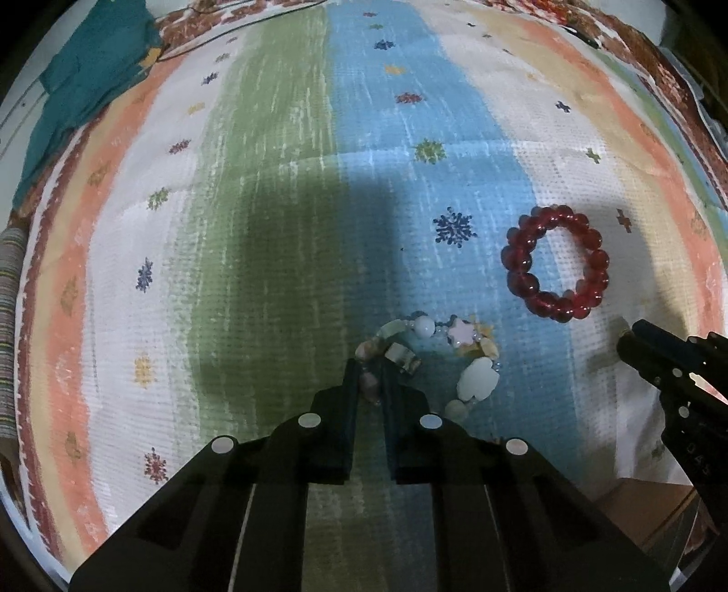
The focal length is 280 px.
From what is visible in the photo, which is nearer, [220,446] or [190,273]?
[220,446]

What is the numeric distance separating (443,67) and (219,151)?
0.204 meters

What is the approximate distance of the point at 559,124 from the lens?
15.6 cm

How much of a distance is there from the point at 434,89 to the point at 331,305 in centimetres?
18.6

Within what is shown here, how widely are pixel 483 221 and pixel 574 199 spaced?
0.077m

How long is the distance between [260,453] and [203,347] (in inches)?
3.27

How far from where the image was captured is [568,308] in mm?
121

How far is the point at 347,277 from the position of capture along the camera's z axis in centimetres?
13.4

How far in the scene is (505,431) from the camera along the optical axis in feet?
0.372

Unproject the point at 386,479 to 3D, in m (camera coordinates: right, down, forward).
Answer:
(0.008, 0.080, 0.107)

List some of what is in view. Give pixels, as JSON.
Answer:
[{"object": "red bead bracelet", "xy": [554, 269]}, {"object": "teal cloth", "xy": [77, 82]}, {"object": "pastel charm bracelet", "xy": [473, 382]}]

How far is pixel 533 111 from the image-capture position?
0.526 ft

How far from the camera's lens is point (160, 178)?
0.156m

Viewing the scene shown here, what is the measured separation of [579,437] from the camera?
10.8 centimetres

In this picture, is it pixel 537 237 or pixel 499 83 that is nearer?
pixel 537 237

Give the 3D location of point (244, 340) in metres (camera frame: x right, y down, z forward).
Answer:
(-0.060, 0.019, 0.125)

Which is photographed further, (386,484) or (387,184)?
(387,184)

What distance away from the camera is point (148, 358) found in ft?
0.401
